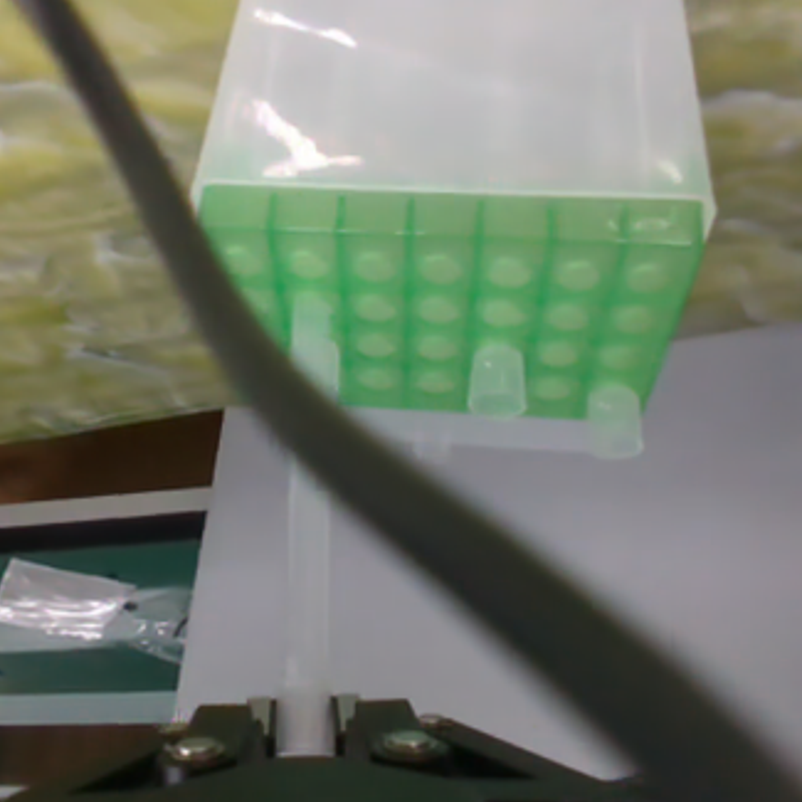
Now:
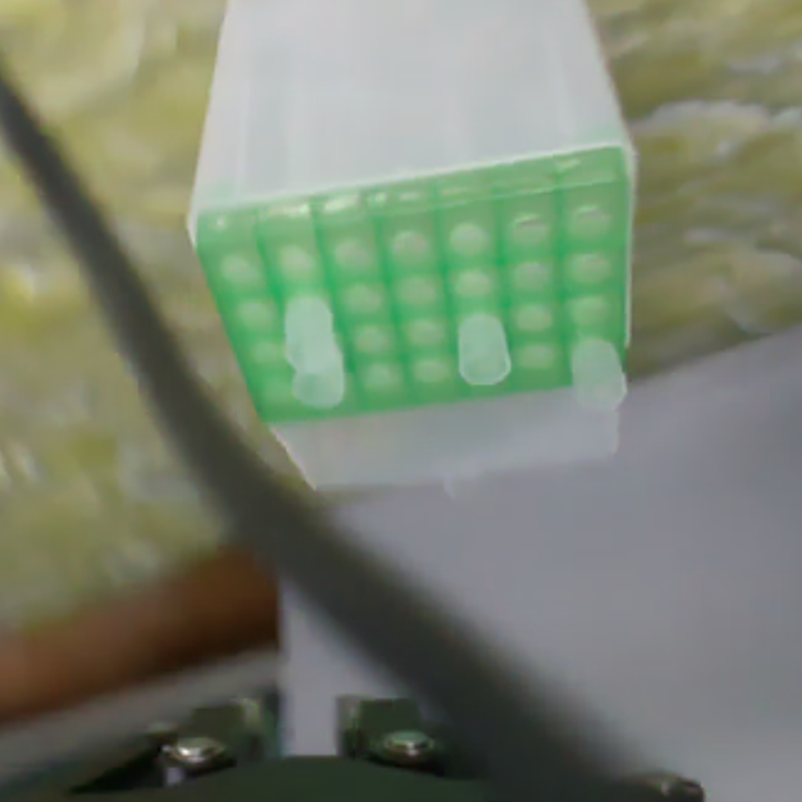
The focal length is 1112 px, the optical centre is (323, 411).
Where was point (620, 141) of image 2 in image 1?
[703, 195]
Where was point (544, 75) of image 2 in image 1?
[627, 85]
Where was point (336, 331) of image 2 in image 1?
[337, 331]
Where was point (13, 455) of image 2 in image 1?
out of view
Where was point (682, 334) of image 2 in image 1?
[686, 312]
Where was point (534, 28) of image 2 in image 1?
[624, 15]
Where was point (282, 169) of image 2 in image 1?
[309, 148]
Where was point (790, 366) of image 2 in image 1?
[781, 340]
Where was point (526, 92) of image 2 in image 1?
[604, 105]
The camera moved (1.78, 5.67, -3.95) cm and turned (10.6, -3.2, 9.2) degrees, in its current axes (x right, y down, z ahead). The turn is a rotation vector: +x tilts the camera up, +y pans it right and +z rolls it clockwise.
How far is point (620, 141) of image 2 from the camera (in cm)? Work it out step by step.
Same point in image 1: (703, 195)
Lens distortion: small
Corrected for the turn = (703, 195) rotated by (-10.6, 3.2, -9.2) degrees = (741, 338)
Disparity in y = 338 - 141 = 197 px
Pixels from centre = 338 - 411 = -73 px
Depth = (focal length * move down - pixels from centre * move ahead) / disparity = (1112 * 5.67 - (-73) * (-3.95)) / 197 = (6305.04 - 288.35) / 197 = 6016.69 / 197 = 30.5 cm
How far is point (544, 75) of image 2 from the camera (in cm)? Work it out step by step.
Same point in image 1: (627, 85)
Lens distortion: small
Corrected for the turn = (627, 85) rotated by (-10.6, 3.2, -9.2) degrees = (642, 248)
Disparity in y = 248 - 75 = 173 px
Pixels from centre = 248 - 411 = -163 px
Depth = (focal length * move down - pixels from centre * move ahead) / disparity = (1112 * 5.67 - (-163) * (-3.95)) / 173 = (6305.04 - 643.85) / 173 = 5661.19 / 173 = 32.7 cm
